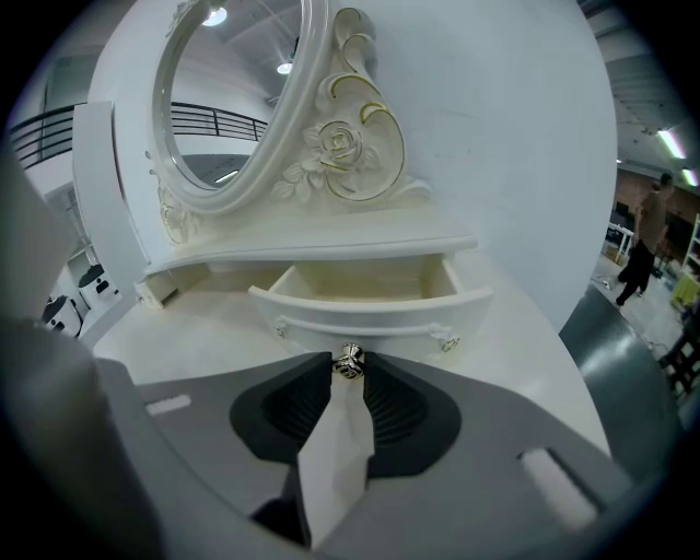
Query: How far is pixel 217,277 from me, looking through this camera? Answer in cm. No need to be exact. Leave out the unit.
Result: 35
Query: Compare the depth of pixel 405,295 and pixel 368,397; which is closer to the camera?
Result: pixel 368,397
Query: From where this photo was taken, how far away is pixel 415,155? Answer in cm. No need to be exact. Leave out the unit.
Result: 20
Query: Taking pixel 246,375 as the reference, how far behind it is pixel 253,308 in depth? Answer in cm. No need to be exact. Leave out the unit.
Result: 17
Query: If I'm looking through this camera, how far away is pixel 369,235? Answer in cm. No need to be exact. Leave out the unit.
Result: 15
Query: Pixel 369,235 is how far from pixel 217,277? Answer in cm. No need to be exact. Leave out the unit.
Result: 41
